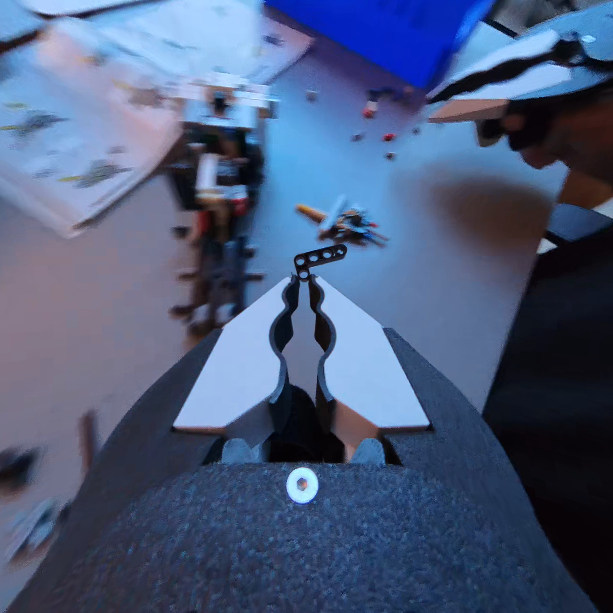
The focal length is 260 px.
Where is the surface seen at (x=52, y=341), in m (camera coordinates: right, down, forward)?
(-0.182, 0.025, 0.184)

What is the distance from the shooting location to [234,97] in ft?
0.670

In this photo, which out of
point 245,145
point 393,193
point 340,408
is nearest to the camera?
point 340,408

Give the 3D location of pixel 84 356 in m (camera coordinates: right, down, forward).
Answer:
(-0.159, 0.036, 0.184)

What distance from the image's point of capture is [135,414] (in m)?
0.066

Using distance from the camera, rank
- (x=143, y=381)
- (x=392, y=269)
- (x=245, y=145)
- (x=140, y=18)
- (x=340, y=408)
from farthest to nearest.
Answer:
(x=140, y=18), (x=392, y=269), (x=245, y=145), (x=143, y=381), (x=340, y=408)

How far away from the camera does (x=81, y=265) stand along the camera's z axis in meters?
0.206

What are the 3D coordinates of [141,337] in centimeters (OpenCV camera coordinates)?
(-12.4, 2.4, 19.4)

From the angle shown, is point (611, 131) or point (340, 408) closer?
point (340, 408)

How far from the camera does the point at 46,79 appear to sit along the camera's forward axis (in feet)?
0.833

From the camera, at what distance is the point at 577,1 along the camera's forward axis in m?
2.338

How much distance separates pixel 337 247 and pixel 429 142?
0.272 m

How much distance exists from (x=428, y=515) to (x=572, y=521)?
0.709 ft

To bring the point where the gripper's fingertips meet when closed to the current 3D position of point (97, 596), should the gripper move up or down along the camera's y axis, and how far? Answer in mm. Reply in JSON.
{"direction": "down", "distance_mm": 57}

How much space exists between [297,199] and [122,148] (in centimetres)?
17.0

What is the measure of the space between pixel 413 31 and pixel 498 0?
2.714m

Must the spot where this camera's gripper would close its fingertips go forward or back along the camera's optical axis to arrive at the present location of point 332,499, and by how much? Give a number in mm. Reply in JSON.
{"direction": "back", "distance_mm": 105}

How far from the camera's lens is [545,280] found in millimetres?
267

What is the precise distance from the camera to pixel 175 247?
0.731ft

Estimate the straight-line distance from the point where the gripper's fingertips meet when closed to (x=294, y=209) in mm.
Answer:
130

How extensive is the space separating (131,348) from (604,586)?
0.344m

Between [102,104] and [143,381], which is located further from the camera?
[102,104]

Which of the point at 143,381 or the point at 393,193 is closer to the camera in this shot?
the point at 143,381

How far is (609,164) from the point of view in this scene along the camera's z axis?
252 mm

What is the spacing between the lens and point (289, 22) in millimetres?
359

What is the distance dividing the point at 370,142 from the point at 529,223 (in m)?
0.205

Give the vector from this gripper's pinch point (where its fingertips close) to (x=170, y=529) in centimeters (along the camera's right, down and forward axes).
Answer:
(-2.3, 5.3, -10.9)
